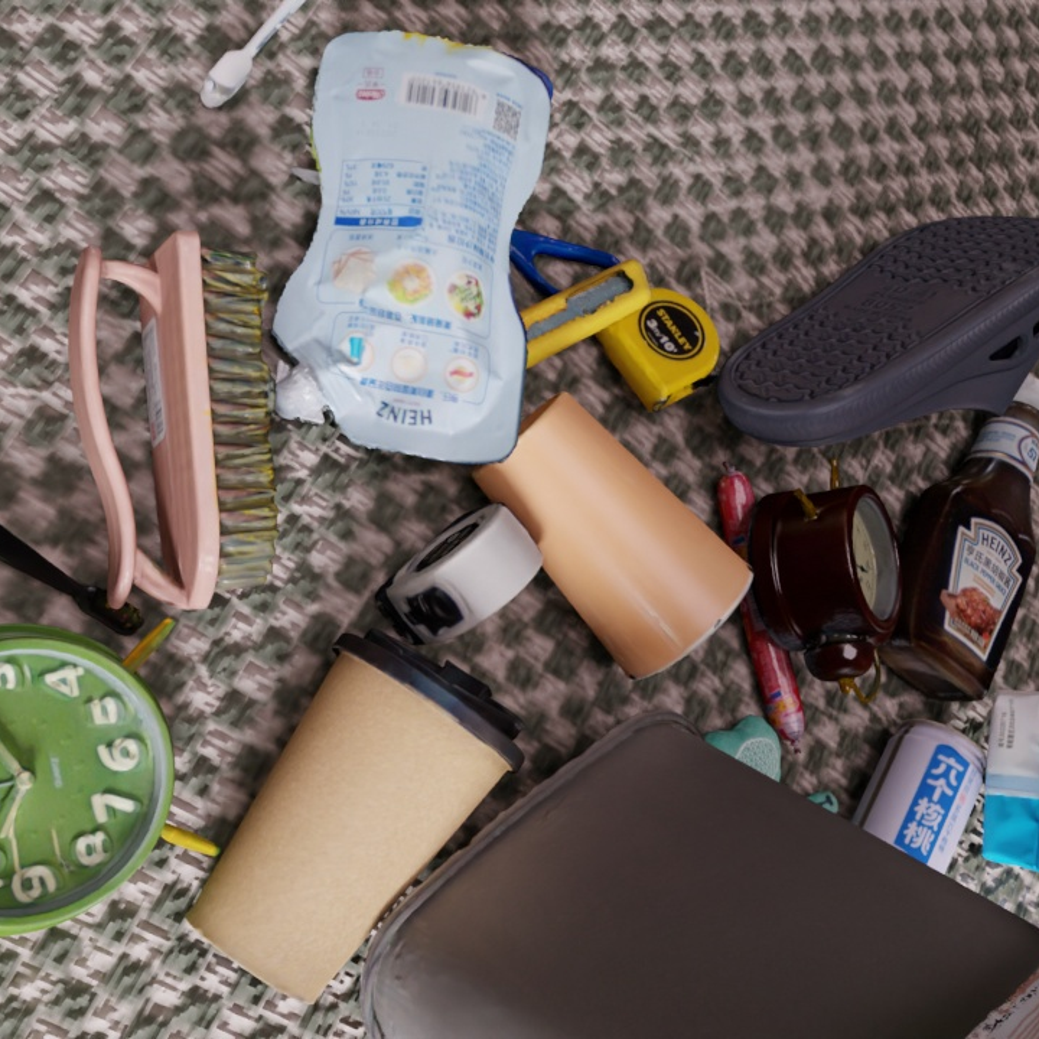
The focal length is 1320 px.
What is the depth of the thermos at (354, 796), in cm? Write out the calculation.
Edges: (449, 663), (272, 988)
True size parallel to the image plane ~ 14.9 cm
Size in the image = sqrt((449 - 272)**2 + (988 - 663)**2) = 370 px
Distance from the camera = focal length * true size / size in the image = 1320 * 14.9 / 370 = 53.2 cm
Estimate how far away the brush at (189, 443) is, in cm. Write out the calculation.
Edges: (170, 236), (199, 610)
True size parallel to the image plane ~ 14.9 cm
Size in the image = sqrt((199 - 170)**2 + (610 - 236)**2) = 375 px
Distance from the camera = focal length * true size / size in the image = 1320 * 14.9 / 375 = 52.4 cm
